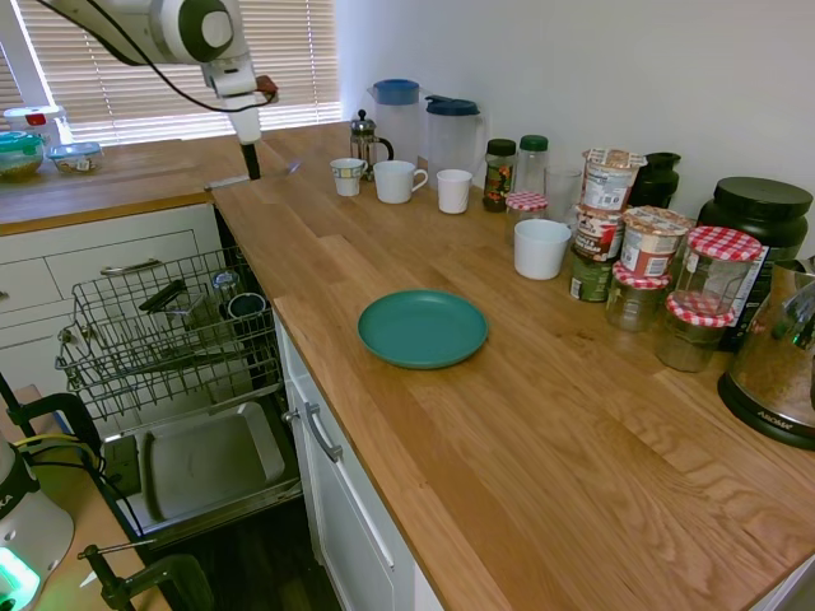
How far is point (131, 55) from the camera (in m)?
0.73
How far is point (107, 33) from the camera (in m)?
0.70
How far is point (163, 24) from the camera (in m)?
0.68
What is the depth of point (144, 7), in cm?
68.6
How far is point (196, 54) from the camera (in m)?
0.71
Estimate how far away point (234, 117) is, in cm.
79.9
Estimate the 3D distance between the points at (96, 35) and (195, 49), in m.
0.14
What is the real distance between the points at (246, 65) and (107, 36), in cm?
19.6
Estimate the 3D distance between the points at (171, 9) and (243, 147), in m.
0.26
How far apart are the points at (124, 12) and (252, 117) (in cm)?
21.4
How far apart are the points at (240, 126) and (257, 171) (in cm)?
14.8
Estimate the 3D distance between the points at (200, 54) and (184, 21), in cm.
4.5
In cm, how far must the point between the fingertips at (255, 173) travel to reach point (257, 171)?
1.3
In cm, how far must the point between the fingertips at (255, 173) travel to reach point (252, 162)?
3.1
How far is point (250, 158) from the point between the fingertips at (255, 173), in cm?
4.0
